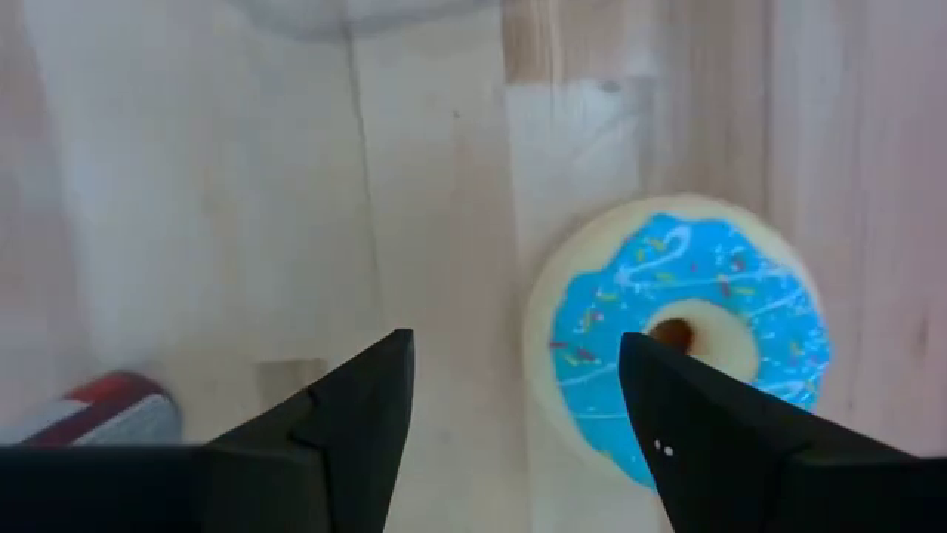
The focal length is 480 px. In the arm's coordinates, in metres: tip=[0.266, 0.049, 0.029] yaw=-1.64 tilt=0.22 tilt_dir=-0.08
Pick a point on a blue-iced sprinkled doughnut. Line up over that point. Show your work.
Blue-iced sprinkled doughnut: at (685, 259)
Spot straight below the gripper: (507, 308)
Offset right in the image ≈ 0.042 m
Offset up in the image ≈ 0.019 m
Image right, in the arm's axes = (cos(yaw), sin(yaw)) = (cos(-1.64), sin(-1.64)) = (-0.069, -0.998)
Image up, in the arm's axes = (-sin(yaw), cos(yaw)) = (0.998, -0.069)
Move = offset right × image right + offset up × image up = 0.042 × (-0.069, -0.998) + 0.019 × (0.998, -0.069) = (0.016, -0.043) m
New position = tip + move = (0.266, 0.049) + (0.016, -0.043) = (0.282, 0.006) m
Distance to move = √(0.016² + (-0.043)²) = 0.046 m
Lined up already (within 0.02 m)? 0.046 ≥ 0.02, so no
